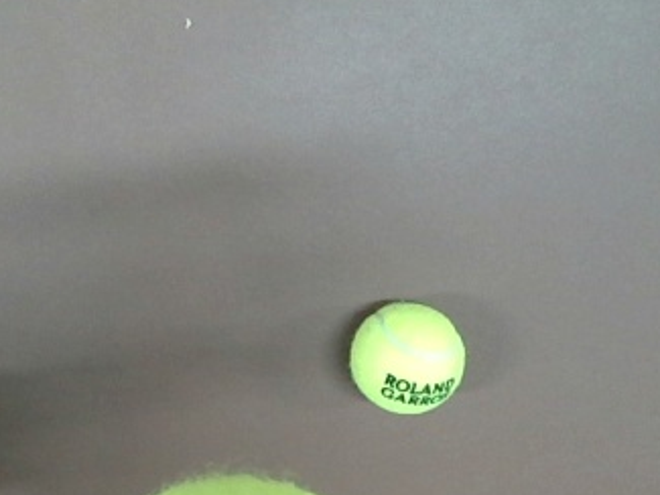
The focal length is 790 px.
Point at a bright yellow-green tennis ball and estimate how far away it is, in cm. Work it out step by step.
Position in the image: (409, 351)
Opposite edges: (350, 358), (464, 358)
Size in the image = 464 - 350 = 114 px
Real size: about 6.6 cm
Distance from the camera = focal length * real size / size in the image = 790 * 6.6 / 114 = 45.7 cm
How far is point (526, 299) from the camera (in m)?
0.496
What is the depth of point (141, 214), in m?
0.486
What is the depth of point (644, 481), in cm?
53.0
